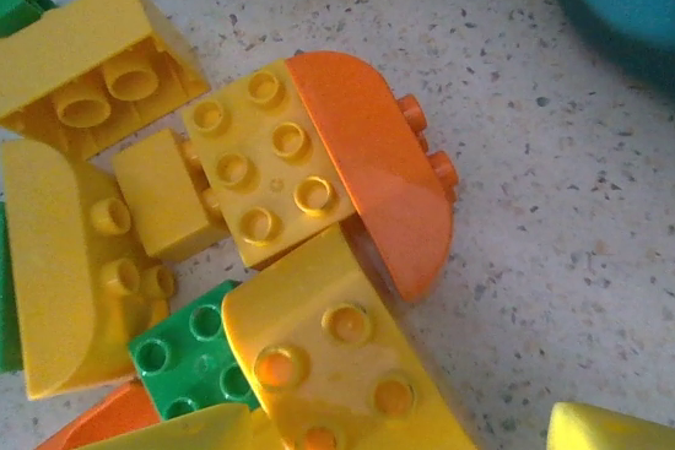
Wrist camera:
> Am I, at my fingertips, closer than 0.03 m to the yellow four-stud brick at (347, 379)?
yes
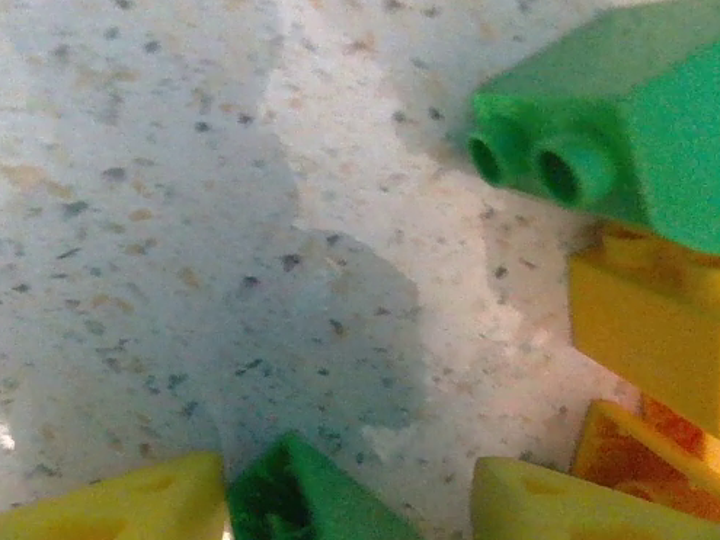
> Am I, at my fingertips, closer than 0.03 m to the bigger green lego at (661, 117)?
no
